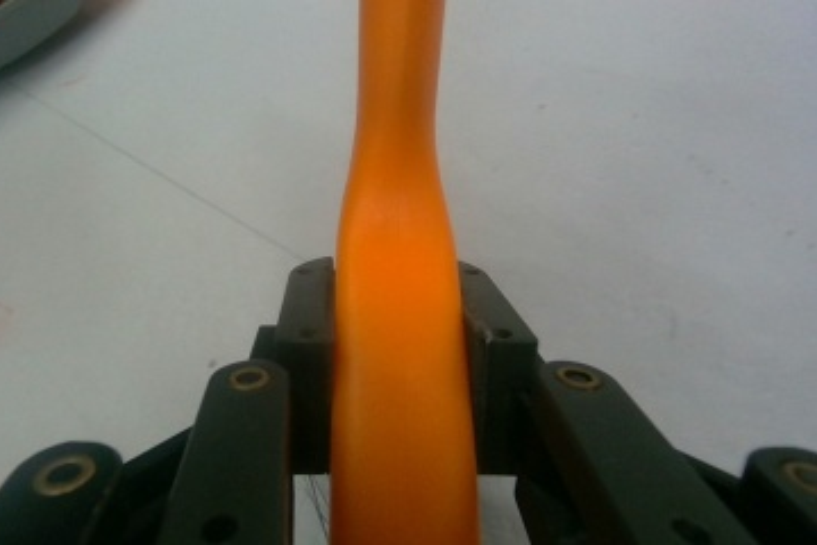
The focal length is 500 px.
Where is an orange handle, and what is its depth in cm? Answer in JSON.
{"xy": [402, 439], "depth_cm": 7.4}
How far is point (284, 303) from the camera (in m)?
0.089
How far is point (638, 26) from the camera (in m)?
0.172
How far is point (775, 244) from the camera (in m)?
0.130
